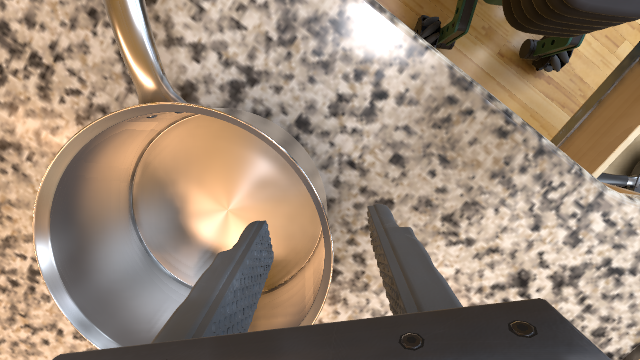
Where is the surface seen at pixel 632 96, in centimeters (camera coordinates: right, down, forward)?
(58.2, -15.5, 60.3)

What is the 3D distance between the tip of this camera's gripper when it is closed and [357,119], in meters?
0.115

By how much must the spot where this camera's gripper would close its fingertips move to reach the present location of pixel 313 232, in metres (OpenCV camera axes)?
(-0.005, 0.016, 0.096)

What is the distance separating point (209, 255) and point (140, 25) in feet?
0.619

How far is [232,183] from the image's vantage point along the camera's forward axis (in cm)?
27.1

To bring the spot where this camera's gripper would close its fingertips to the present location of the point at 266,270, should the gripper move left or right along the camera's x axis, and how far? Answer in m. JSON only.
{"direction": "left", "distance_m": 0.027}

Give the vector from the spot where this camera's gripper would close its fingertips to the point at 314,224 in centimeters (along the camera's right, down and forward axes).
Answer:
(-0.4, 0.8, 9.4)

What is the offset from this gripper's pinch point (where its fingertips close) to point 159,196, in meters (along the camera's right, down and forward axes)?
(-0.136, -0.016, 0.092)

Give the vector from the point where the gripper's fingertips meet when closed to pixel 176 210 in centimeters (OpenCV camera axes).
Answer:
(-12.3, -0.4, 9.5)

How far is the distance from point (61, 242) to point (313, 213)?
0.174 meters

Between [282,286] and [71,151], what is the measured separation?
186 millimetres

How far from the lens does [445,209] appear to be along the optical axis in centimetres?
27.7

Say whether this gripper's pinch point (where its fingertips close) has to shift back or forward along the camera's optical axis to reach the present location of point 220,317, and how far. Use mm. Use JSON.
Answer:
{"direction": "back", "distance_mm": 79}

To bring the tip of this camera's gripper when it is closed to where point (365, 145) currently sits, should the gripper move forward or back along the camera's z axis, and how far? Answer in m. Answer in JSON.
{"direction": "forward", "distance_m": 0.083}

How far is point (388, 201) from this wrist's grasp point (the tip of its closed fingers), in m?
0.111

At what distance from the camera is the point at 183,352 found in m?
0.069

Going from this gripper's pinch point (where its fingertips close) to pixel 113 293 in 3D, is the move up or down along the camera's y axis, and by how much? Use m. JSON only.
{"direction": "down", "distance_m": 0.053}

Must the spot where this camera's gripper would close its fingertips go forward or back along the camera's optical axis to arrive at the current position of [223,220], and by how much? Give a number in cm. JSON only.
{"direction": "forward", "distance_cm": 9.6}

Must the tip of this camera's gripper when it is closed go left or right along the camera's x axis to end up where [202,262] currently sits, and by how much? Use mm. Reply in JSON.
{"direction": "left", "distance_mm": 104}

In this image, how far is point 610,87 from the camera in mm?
658
